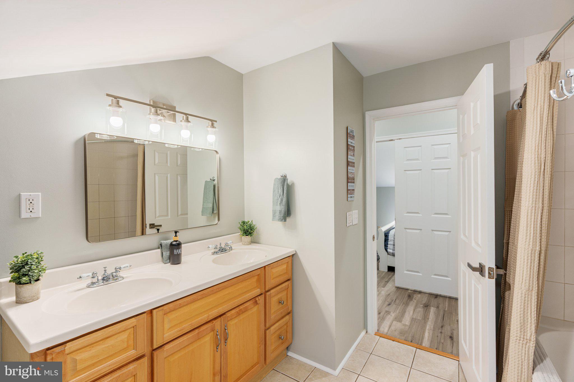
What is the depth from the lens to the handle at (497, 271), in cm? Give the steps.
Opposite edges: (487, 272), (505, 272)
Real span across the line of sight ≈ 10.3 cm
Span in pixels = 505 − 487 = 18 px
Focal length ≈ 260 px
Distance from the camera = focal length × real span ÷ span in pixels = 260 × 10.3 ÷ 18 = 148.8 cm
